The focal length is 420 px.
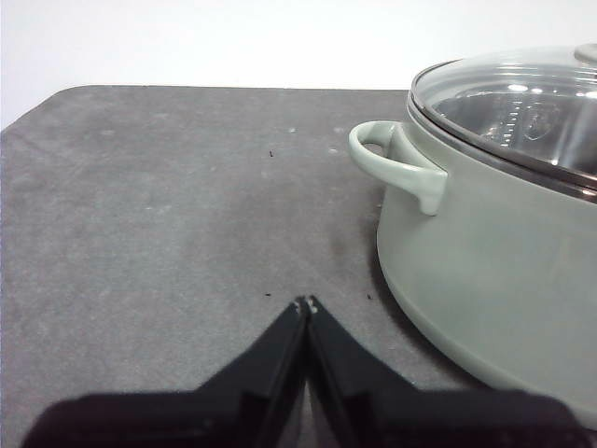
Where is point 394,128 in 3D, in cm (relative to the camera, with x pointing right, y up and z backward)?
(5.3, 5.8, -25.4)

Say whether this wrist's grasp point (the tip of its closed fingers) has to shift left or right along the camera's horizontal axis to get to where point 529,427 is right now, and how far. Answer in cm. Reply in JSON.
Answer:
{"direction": "right", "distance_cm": 2.8}

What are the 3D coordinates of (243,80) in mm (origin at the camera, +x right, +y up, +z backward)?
(-105, 246, -725)

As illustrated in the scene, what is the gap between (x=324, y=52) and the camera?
0.710m

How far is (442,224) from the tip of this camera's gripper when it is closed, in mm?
110

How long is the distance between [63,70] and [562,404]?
82.0 centimetres

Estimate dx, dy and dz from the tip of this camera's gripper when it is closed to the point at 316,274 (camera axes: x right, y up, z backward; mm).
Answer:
(9, -11, -189)

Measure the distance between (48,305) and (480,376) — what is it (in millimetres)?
274

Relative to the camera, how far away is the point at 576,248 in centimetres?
16.8

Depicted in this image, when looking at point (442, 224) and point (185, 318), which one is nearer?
point (442, 224)

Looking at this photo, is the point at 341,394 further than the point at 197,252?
No

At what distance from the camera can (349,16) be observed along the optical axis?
2.236ft

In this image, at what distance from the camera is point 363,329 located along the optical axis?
27.7 cm

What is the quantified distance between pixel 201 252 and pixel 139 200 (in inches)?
4.26

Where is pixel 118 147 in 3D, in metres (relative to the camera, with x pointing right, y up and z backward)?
(-0.222, 0.091, -0.503)

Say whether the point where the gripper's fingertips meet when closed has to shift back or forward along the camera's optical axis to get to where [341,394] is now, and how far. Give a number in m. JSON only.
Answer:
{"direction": "back", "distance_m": 0.056}

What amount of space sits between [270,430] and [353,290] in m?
0.234

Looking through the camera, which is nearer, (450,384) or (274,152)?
(450,384)

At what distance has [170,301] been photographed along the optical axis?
29.3 cm

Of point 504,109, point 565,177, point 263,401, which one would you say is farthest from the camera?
point 504,109

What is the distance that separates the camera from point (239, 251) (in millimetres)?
343

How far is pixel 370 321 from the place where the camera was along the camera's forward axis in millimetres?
283

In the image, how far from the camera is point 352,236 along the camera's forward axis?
36.4cm

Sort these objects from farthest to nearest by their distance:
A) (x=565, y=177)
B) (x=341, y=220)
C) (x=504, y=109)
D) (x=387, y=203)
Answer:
(x=341, y=220) → (x=504, y=109) → (x=387, y=203) → (x=565, y=177)

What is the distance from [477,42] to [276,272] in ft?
1.988

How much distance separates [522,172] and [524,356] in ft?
0.291

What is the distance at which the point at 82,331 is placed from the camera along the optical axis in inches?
10.56
